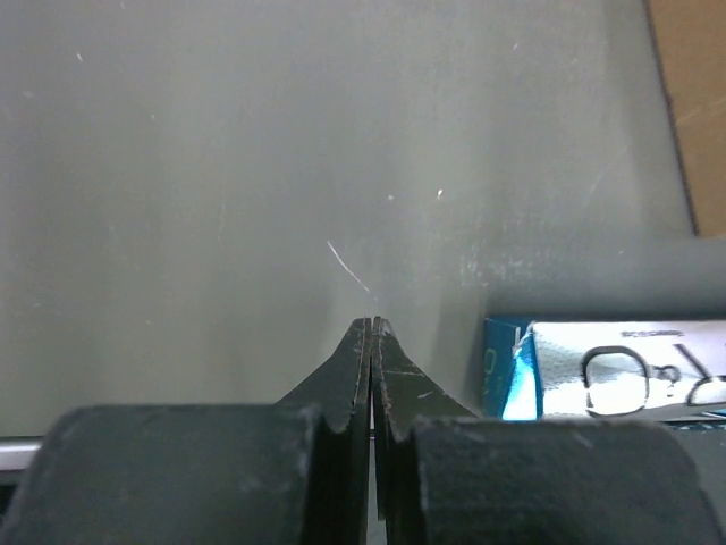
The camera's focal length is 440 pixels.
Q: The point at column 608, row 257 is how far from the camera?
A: 19.8 centimetres.
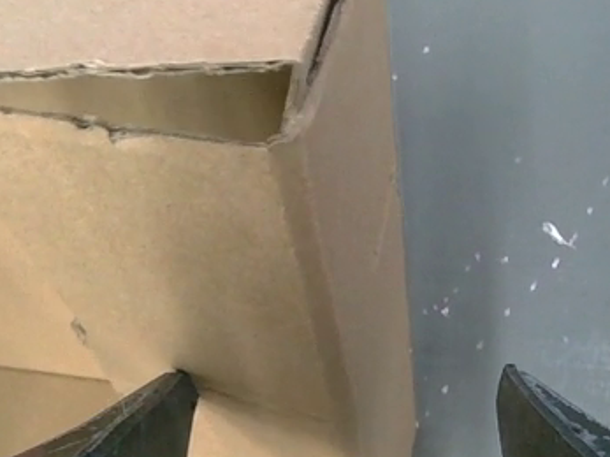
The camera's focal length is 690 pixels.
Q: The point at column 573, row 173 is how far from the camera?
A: 24.8 centimetres.
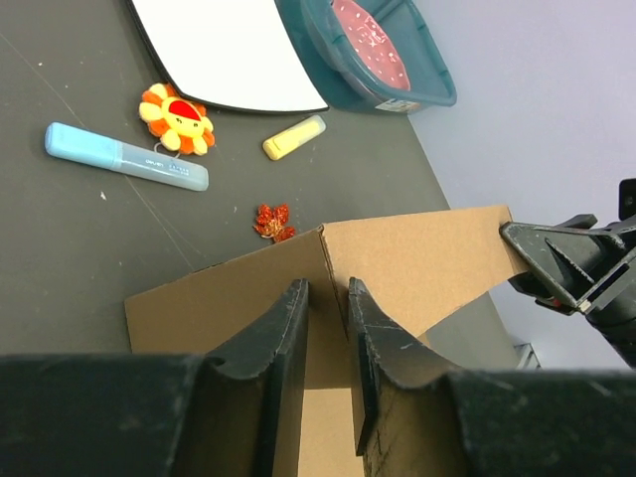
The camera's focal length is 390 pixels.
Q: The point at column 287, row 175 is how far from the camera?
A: 42.8 centimetres.
